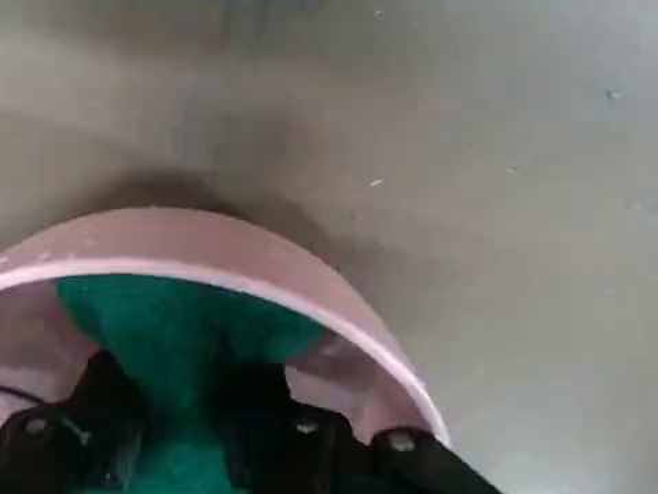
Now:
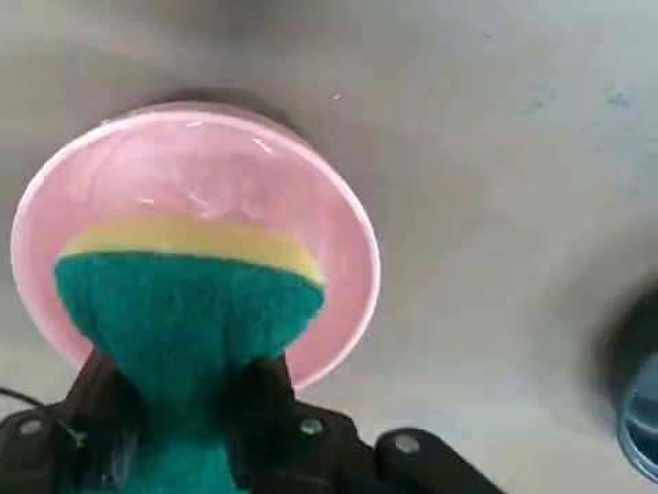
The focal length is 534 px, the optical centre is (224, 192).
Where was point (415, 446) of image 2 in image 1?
on the gripper
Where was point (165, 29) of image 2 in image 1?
[131, 85]
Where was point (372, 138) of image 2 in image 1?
[424, 236]
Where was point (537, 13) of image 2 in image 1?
out of view
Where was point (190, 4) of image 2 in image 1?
[166, 51]
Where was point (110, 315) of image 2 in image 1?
moved
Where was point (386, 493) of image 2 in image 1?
on the gripper
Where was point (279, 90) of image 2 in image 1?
[295, 171]
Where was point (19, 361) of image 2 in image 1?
out of view
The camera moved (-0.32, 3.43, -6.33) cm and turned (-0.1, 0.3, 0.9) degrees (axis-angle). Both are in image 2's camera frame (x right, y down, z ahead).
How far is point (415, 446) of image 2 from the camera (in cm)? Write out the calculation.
Match in image 1: it moves with the camera, so can't triangulate
Estimated depth: about 9.6 cm
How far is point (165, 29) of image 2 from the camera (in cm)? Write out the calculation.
Match in image 1: (131, 85)
Lens distortion: small
Without the rotation = (131, 85) rotated by (0.1, -0.3, -0.9) degrees = (126, 85)
Disparity in y = 85 - 29 = 56 px
Pixels from centre = 85 - 192 = -107 px
Depth = (focal length * move down - pixels from centre * move ahead) / disparity = (534 * 3.43 - (-107) * (-6.33)) / 56 = (1831.62 - 677.31) / 56 = 1154.31 / 56 = 20.6 cm
